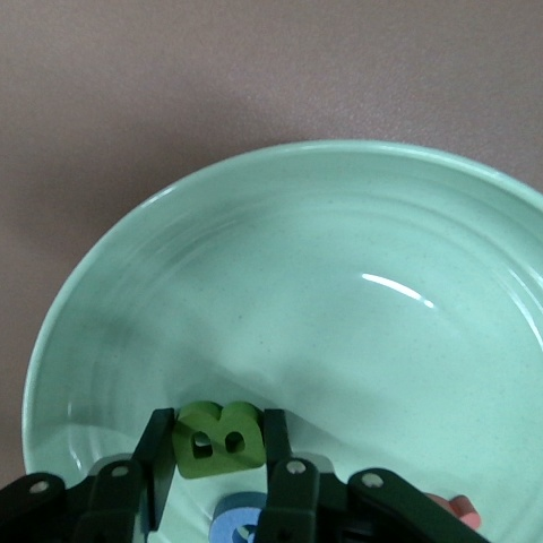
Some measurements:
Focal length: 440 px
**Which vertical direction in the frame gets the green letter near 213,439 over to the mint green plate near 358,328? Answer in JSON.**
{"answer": "up"}

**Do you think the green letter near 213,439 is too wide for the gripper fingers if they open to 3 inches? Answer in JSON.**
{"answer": false}

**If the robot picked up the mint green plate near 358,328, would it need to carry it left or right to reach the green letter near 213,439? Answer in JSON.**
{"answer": "left"}

